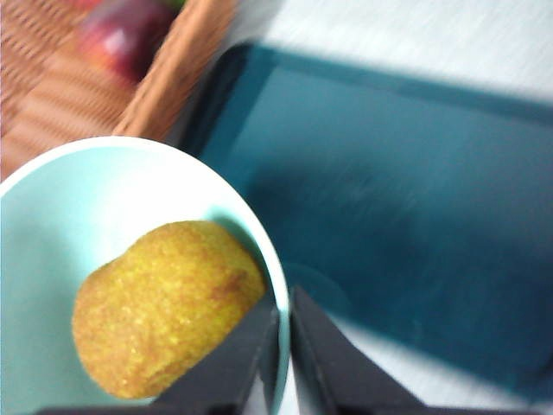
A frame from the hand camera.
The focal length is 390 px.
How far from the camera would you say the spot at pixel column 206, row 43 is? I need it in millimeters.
276
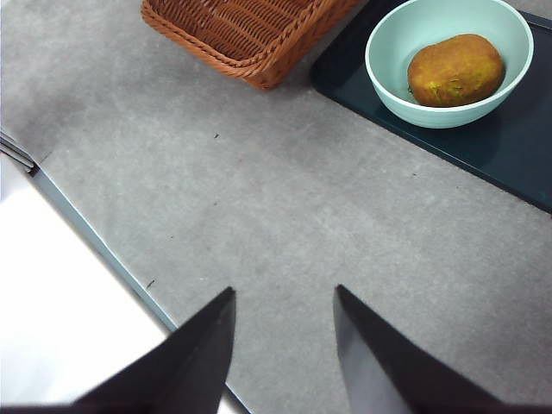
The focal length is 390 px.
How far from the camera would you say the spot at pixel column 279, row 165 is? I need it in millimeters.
365
